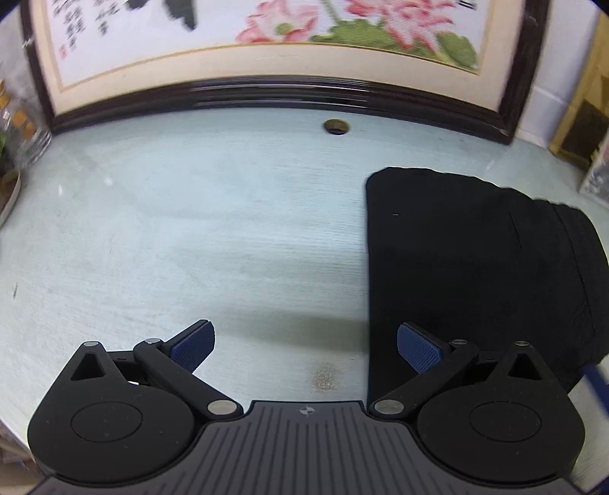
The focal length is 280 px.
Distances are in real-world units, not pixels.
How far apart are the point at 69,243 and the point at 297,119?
36.1 cm

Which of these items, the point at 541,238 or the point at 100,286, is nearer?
the point at 541,238

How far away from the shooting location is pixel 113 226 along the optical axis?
0.293 m

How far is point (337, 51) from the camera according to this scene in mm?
300

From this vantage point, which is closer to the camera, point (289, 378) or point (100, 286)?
point (289, 378)

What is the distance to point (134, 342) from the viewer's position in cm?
23.4

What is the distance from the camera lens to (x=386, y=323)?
223 millimetres

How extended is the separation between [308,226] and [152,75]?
35.3cm

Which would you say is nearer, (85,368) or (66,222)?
(85,368)

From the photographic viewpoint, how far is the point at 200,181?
318 millimetres

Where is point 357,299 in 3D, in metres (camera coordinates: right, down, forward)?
(0.048, 0.038, 0.253)

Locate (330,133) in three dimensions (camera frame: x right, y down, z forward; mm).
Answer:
(33, -163, 350)

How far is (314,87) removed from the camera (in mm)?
338

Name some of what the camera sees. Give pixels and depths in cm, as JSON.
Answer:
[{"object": "dark-framed flower embroidery", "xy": [305, 45], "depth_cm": 29.8}, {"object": "folded black garment", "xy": [476, 266], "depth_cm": 23.9}, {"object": "pale table", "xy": [190, 235], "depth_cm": 28.4}]

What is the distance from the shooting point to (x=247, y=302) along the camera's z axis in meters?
0.253

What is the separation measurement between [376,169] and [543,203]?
0.689 feet

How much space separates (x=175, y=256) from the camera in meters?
0.274

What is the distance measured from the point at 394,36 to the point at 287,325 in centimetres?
36.8
